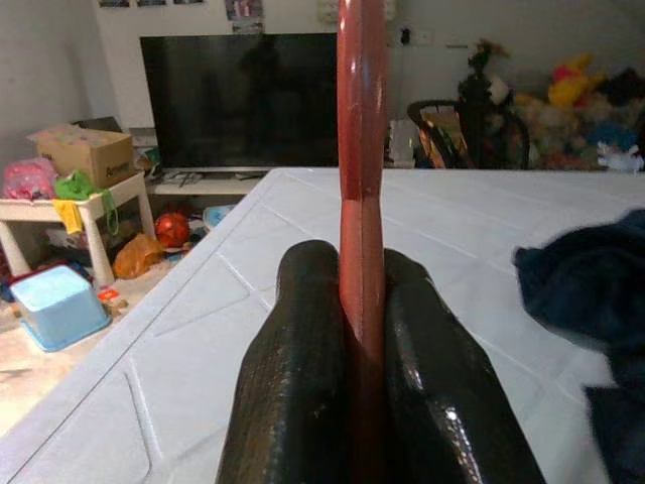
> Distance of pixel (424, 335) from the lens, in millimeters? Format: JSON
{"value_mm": 62}
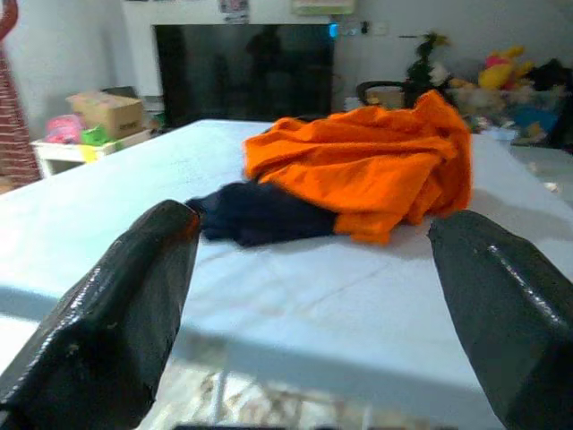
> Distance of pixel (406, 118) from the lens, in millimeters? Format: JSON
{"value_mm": 425}
